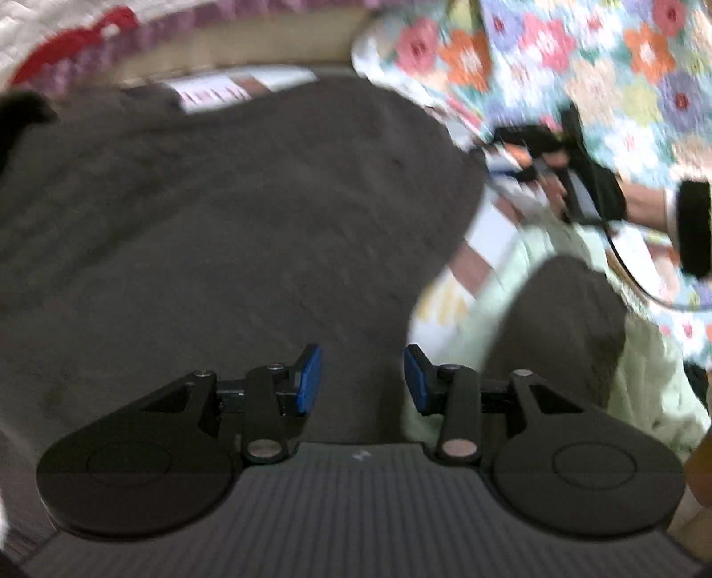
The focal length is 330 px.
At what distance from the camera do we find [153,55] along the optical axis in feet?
1.00

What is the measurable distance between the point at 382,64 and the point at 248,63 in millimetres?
322

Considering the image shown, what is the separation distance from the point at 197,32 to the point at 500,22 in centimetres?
68.4

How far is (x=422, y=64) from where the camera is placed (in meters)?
0.68

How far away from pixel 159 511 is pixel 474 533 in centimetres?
5.2

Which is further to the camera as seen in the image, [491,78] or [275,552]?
[491,78]

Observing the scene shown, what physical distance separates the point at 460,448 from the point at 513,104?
2.701 feet

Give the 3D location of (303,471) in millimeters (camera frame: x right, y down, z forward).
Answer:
(-11, 37, 55)

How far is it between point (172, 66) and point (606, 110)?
88.3 centimetres

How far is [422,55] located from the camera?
666mm

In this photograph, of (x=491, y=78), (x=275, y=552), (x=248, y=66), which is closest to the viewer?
(x=275, y=552)

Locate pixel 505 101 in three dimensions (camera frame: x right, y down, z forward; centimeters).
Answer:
(34.6, -41.8, 65.8)

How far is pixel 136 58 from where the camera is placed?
0.29 meters

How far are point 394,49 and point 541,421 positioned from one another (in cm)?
77.5

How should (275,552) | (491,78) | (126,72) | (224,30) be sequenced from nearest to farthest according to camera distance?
(275,552) → (126,72) → (224,30) → (491,78)

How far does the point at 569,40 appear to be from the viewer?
529 millimetres

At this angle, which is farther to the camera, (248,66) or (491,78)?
(491,78)

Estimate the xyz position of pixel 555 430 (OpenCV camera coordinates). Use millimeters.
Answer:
(45, 35, 61)

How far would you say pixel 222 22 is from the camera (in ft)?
1.11

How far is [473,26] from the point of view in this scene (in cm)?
60.3

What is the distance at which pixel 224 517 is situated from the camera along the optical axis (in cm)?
4.2

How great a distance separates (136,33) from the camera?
0.852 feet
